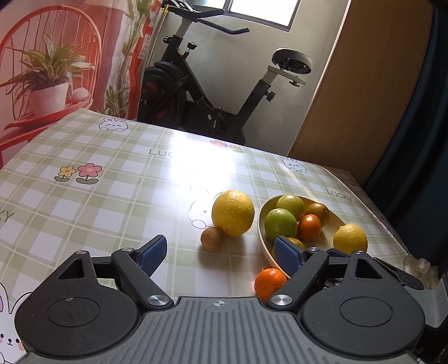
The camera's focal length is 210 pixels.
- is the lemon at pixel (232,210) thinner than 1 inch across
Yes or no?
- no
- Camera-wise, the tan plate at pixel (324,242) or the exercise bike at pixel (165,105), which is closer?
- the tan plate
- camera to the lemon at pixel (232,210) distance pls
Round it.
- 9 inches
